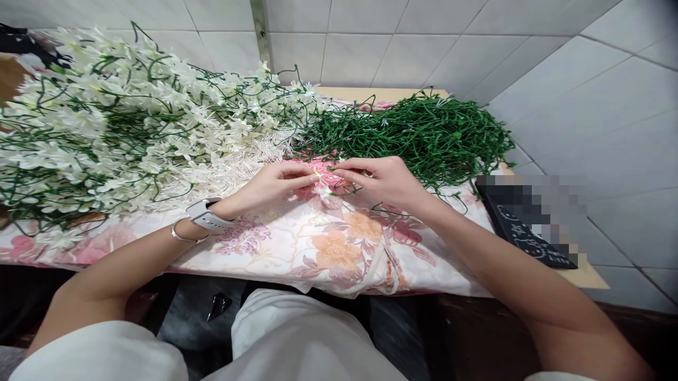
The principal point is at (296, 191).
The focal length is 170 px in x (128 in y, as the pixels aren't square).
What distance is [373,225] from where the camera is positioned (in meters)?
0.244

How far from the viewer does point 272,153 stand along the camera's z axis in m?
0.306

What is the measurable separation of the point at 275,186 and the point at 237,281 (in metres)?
0.550

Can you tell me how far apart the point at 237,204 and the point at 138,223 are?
0.643ft

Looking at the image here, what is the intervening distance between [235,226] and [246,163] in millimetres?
138

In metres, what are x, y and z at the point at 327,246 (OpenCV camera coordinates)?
(0.043, 0.102, 0.231)

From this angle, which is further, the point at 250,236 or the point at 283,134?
the point at 283,134

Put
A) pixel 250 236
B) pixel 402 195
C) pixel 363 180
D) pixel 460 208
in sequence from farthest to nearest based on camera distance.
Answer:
1. pixel 460 208
2. pixel 250 236
3. pixel 363 180
4. pixel 402 195

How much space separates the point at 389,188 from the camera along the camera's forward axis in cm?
18.4

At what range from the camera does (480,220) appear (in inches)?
10.18

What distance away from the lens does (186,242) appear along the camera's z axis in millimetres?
197

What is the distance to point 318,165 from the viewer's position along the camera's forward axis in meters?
0.315

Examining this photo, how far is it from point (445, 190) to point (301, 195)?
9.56 inches

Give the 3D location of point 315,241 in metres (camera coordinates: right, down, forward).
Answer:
(0.027, 0.095, 0.235)

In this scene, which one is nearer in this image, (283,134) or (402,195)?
(402,195)

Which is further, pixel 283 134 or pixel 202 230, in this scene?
pixel 283 134

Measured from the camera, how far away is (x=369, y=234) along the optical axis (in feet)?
0.776

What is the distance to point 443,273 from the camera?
218 mm

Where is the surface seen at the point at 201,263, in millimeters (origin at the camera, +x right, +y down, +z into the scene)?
(-128, 129, 223)

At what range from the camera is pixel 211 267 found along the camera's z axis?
220mm

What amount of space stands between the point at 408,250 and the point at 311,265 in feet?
0.444

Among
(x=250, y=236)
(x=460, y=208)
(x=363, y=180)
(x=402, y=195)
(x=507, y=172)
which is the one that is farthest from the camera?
(x=507, y=172)

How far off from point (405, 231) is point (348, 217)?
0.084 meters
